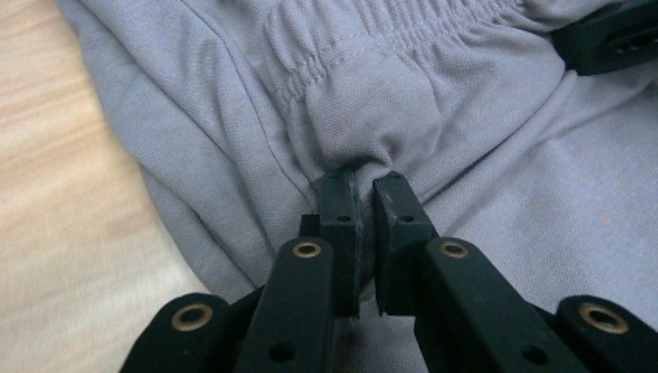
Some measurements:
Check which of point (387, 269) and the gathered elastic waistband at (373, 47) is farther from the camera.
the gathered elastic waistband at (373, 47)
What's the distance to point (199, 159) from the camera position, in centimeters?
9.9 cm
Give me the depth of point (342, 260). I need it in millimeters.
78 mm
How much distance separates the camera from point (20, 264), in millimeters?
103 mm
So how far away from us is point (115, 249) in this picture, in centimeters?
10.7 cm
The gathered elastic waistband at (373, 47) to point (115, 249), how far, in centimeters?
10.4 cm
